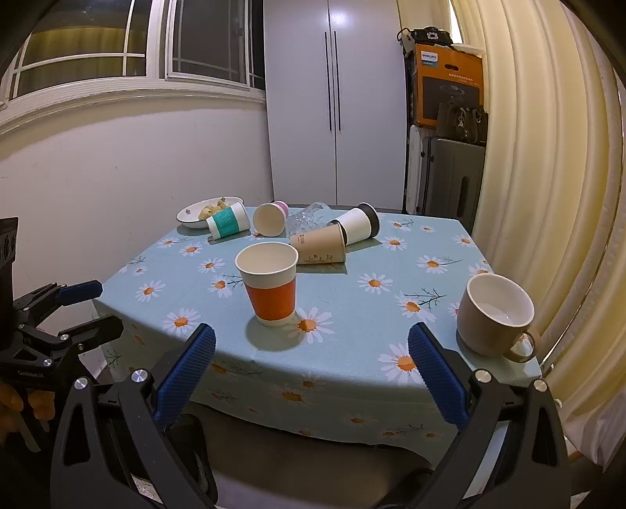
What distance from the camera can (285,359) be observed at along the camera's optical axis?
256mm

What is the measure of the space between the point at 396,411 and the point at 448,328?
12.8 cm

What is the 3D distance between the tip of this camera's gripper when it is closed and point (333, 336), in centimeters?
16.7

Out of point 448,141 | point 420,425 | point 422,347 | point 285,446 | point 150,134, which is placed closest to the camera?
point 422,347

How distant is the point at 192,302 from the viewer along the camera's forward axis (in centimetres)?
34.8

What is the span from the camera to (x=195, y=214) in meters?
0.676

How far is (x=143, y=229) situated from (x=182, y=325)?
67.8 cm

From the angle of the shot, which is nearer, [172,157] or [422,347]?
[422,347]

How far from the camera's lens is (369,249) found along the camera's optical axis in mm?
465

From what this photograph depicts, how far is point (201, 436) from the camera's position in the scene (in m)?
0.474

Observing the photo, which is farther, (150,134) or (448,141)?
(448,141)

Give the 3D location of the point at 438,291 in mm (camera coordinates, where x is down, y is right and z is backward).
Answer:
(49, 204, -340)

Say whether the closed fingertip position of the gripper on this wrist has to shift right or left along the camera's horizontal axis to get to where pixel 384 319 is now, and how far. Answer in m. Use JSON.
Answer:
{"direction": "right", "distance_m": 0.097}

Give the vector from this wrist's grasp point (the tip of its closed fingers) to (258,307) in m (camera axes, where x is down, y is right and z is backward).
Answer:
(0.020, -0.064, -0.155)

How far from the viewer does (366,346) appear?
0.870ft

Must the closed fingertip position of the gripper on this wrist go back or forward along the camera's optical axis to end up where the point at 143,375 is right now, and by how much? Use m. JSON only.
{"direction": "back", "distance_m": 0.067}

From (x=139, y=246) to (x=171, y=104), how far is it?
0.614 m

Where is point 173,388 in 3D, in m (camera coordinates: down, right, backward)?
(0.046, -0.048, -0.067)

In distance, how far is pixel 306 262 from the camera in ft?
1.338

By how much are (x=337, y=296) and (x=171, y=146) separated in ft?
3.119

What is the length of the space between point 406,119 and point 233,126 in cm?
112.9

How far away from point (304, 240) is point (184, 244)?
321 mm

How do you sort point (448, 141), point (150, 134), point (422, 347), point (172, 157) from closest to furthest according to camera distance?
point (422, 347) < point (150, 134) < point (172, 157) < point (448, 141)

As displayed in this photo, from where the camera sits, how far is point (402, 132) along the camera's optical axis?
1396 millimetres

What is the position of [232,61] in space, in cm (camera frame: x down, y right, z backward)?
(-127.6, -49.6, -108.6)

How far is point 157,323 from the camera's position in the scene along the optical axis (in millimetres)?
302
